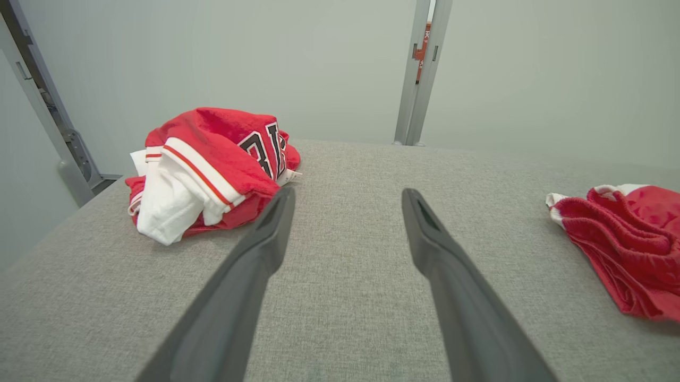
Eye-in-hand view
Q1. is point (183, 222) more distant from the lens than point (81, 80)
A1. no

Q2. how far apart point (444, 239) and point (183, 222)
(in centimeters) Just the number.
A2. 22.0

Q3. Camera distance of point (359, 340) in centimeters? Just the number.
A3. 17.6

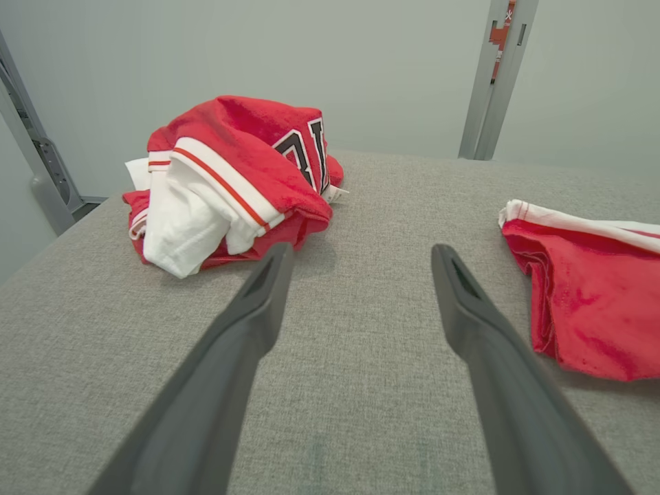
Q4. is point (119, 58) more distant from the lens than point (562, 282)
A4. yes

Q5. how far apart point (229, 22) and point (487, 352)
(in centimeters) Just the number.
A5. 73.2

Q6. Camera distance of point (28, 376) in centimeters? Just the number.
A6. 19.3

